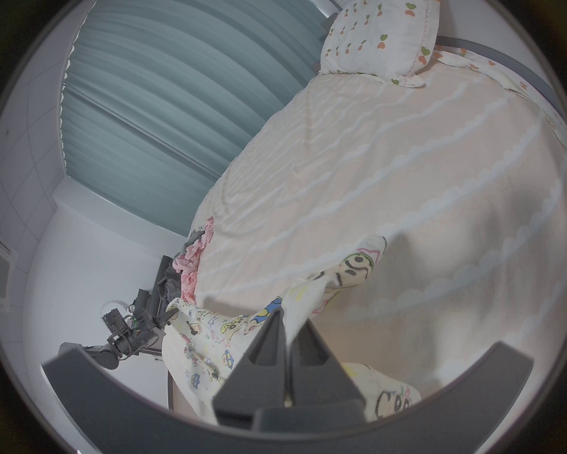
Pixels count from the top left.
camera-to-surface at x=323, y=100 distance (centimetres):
41.0
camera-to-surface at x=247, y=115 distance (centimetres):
106.3
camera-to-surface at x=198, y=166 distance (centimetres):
141.4
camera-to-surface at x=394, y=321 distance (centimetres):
11.0
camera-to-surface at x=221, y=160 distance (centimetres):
139.4
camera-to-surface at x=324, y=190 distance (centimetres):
25.0
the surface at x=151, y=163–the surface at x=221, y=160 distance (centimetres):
85.3
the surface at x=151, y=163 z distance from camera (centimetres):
128.8
